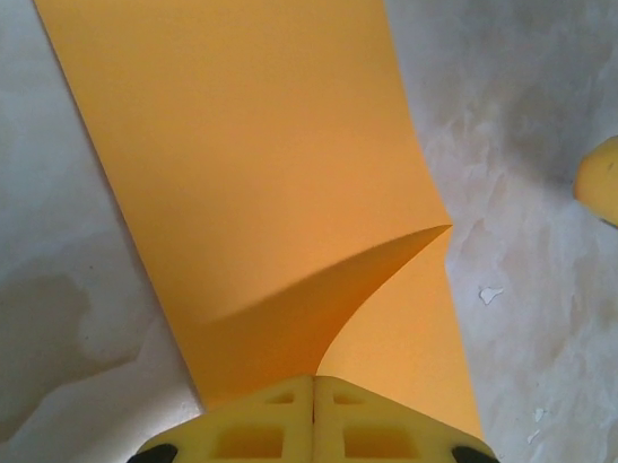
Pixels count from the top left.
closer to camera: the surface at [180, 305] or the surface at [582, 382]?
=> The surface at [180, 305].
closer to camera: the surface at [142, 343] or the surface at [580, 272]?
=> The surface at [142, 343].
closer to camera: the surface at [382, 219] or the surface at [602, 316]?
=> The surface at [382, 219].
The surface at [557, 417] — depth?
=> Approx. 8.4 inches.
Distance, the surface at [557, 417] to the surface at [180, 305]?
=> Approx. 7.9 inches.
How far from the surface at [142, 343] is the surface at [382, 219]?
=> Approx. 3.2 inches.
